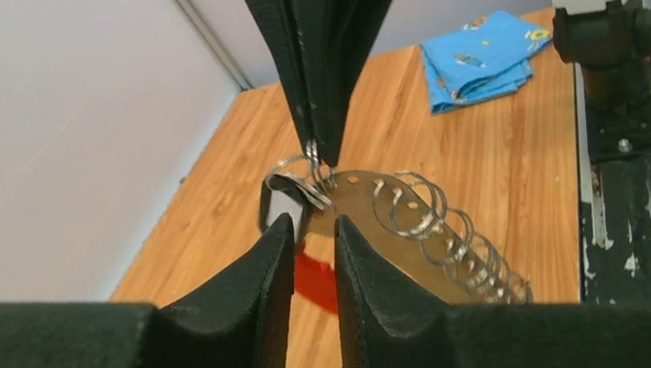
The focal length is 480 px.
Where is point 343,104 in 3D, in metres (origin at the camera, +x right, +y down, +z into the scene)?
(0.006, -0.028, 0.168)

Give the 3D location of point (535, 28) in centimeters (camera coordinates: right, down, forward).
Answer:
(32.2, -23.9, 72.1)

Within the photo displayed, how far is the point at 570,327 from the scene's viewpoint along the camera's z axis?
34 mm

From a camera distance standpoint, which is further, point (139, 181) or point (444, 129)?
point (139, 181)

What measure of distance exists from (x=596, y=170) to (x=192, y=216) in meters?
0.63

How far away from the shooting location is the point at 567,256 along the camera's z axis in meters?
0.47

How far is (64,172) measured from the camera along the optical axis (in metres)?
0.78

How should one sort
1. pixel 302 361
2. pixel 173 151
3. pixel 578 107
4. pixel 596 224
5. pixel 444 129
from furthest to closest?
pixel 173 151, pixel 444 129, pixel 578 107, pixel 302 361, pixel 596 224

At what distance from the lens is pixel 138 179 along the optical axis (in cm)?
90.3

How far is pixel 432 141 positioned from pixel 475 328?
25.99 inches

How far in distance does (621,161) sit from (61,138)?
31.91 inches

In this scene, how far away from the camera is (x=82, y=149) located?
814mm

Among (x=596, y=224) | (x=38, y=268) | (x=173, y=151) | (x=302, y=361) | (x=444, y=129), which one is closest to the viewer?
(x=596, y=224)

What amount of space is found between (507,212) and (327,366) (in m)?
0.26

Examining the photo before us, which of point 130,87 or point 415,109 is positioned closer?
point 415,109

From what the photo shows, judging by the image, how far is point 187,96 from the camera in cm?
102.2

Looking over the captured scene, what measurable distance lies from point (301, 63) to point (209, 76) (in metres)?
0.99

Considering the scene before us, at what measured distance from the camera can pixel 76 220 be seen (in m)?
0.80

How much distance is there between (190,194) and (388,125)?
411mm

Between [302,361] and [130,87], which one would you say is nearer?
[302,361]

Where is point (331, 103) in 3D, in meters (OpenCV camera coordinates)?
(0.002, -0.027, 0.156)

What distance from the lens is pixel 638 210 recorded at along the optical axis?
465 millimetres

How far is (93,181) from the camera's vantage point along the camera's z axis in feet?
2.71
